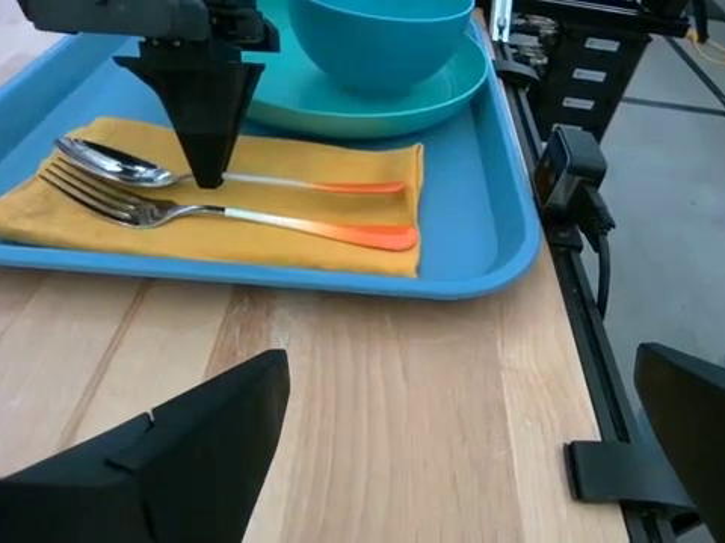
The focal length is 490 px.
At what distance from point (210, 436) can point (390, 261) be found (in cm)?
20.7

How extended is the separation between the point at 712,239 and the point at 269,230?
6.736 feet

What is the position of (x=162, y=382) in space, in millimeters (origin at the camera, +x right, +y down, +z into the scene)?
(-92, 52, 236)

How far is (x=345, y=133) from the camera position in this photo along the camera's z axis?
0.35 meters

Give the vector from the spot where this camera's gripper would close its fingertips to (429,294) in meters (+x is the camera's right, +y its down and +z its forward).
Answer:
(0.014, -0.008, 0.143)

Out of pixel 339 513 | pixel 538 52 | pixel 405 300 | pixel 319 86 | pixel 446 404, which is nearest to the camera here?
pixel 339 513

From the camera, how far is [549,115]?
2.403ft

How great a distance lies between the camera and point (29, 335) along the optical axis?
9.90 inches

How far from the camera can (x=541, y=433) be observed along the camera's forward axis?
223 millimetres

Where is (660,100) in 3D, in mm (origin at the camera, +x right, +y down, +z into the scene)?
(1688, -974, 2599)

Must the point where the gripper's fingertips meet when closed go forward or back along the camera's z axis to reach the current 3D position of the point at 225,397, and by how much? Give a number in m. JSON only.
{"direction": "back", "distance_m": 0.024}

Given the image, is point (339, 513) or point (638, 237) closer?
point (339, 513)

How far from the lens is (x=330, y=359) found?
0.809 feet

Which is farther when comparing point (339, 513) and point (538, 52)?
point (538, 52)

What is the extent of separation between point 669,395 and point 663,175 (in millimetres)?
2408

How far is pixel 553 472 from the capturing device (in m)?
0.21

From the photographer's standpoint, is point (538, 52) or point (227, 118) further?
point (538, 52)

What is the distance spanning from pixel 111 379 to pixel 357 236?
0.14 m

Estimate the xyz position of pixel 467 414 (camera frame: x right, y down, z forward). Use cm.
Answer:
(5.1, 6.8, 23.0)

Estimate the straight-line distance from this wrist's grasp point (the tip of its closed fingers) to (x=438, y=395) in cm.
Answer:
13.5

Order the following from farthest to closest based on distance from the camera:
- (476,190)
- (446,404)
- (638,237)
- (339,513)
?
1. (638,237)
2. (476,190)
3. (446,404)
4. (339,513)

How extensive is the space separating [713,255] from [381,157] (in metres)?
1.89

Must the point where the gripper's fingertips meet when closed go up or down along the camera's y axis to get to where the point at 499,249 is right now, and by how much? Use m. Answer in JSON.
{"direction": "up", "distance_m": 0.034}

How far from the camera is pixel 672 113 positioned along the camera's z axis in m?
2.49

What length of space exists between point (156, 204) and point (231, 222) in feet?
0.15

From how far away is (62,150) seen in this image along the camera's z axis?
0.30 m

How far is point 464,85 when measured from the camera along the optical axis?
410 millimetres
